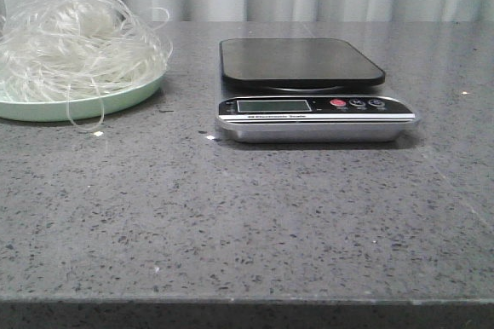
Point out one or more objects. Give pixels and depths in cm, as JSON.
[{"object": "white translucent vermicelli bundle", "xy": [65, 44], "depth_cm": 34.3}, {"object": "pale green round plate", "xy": [46, 95], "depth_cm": 34.4}, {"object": "silver black kitchen scale", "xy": [295, 90], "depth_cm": 34.3}]
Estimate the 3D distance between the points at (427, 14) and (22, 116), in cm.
77.0
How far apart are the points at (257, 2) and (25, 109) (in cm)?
59.5
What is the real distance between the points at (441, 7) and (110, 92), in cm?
67.7
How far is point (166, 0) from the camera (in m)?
0.751
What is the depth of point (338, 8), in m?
0.815
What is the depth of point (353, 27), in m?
0.820
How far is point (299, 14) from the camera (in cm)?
75.7
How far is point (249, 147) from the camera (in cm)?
30.2
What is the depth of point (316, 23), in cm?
81.2
